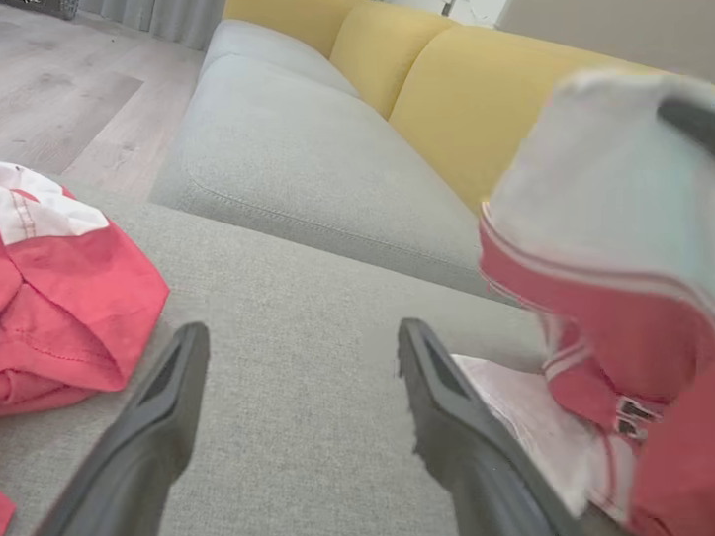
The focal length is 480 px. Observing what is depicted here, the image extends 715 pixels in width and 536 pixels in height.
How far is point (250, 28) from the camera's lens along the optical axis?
7.317 ft

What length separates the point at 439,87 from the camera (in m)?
1.36

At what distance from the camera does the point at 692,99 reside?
0.22 m

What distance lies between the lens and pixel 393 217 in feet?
2.30

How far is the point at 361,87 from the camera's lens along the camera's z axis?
197.8 centimetres

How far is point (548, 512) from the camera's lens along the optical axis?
0.06 m

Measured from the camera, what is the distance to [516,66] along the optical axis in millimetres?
1068

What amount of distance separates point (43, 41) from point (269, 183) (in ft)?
7.16

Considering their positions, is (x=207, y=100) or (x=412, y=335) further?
(x=207, y=100)

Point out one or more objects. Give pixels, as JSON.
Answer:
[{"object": "garment", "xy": [665, 351]}]

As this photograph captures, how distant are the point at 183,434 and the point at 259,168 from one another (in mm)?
602

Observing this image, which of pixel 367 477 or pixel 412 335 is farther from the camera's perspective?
pixel 367 477

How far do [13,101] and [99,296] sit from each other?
1.56 metres

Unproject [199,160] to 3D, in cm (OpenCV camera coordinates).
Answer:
(-21.2, -14.4, 63.7)

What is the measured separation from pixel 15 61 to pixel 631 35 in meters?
1.99

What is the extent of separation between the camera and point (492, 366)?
14.13 inches

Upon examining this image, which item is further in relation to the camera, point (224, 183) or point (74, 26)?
point (74, 26)

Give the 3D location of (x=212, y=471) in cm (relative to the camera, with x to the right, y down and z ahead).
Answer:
(-6.5, 9.2, 20.7)
